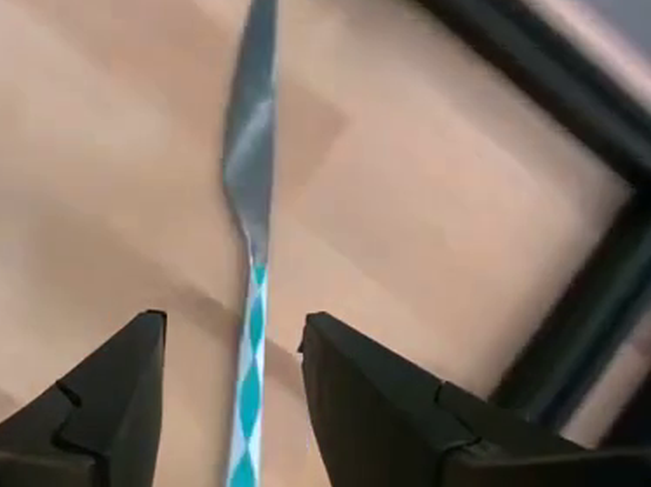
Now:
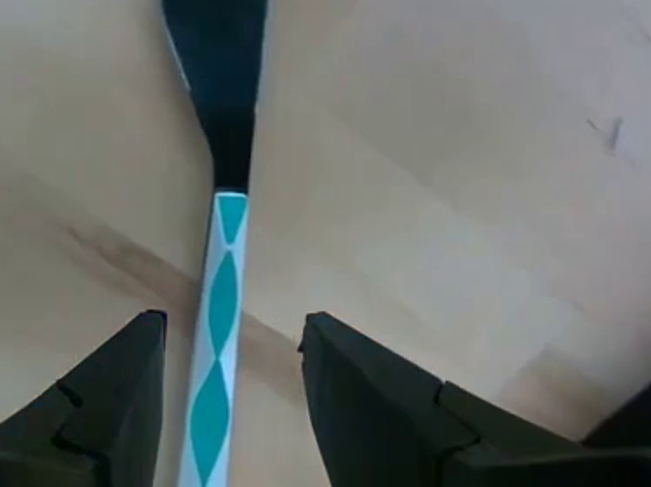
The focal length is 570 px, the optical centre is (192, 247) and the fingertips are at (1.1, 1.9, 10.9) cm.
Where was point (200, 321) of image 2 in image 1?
[242, 342]
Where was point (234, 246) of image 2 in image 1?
[261, 291]
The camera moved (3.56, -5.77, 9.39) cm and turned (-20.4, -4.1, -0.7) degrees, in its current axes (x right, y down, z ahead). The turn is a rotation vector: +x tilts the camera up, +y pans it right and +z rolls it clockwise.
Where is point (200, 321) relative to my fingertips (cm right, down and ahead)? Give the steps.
In image 1: (242, 342)
Lens distortion: small
Without the rotation = (242, 342) rotated by (20.4, 4.1, 0.7) degrees = (284, 138)
Disparity in y = 138 − 321 = -183 px
Pixels from centre = 138 − 247 = -109 px
Depth = (focal length × move down − pixels from centre × move ahead) ÷ disparity = (570 × (-5.77) − (-109) × 9.39) ÷ (-183) = (-3288.9 − (-1023.51)) ÷ (-183) = -2265.39 ÷ (-183) = 12.4 cm
Right of the camera = (x − centre x) × depth ÷ focal length = (200 − 192) × 12.4 ÷ 570 = 0.2 cm
Down from the camera = (y − centre y) × depth ÷ focal length = (321 − 247) × 12.4 ÷ 570 = 1.6 cm
From the fingertips = (right, down, depth) − fingertips = (0.2, 1.6, 12.4) − (1.1, 1.9, 10.9) = (-0.9, -0.3, 1.5) cm
Between the fingers? maybe
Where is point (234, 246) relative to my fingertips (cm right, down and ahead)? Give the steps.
In image 1: (261, 291)
Lens distortion: small
Without the rotation = (261, 291) rotated by (20.4, 4.1, 0.7) degrees = (307, 84)
Disparity in y = 84 − 246 = -162 px
Pixels from centre = 84 − 247 = -163 px
Depth = (focal length × move down − pixels from centre × move ahead) ÷ disparity = (570 × (-5.77) − (-163) × 9.39) ÷ (-162) = (-3288.9 − (-1530.57)) ÷ (-162) = -1758.33 ÷ (-162) = 10.9 cm
Right of the camera = (x − centre x) × depth ÷ focal length = (234 − 192) × 10.9 ÷ 570 = 0.8 cm
Down from the camera = (y − centre y) × depth ÷ focal length = (246 − 247) × 10.9 ÷ 570 = 0.0 cm
From the fingertips = (right, down, depth) − fingertips = (0.8, 0.0, 10.9) − (1.1, 1.9, 10.9) = (-0.3, -1.9, 0.0) cm
Between the fingers? maybe
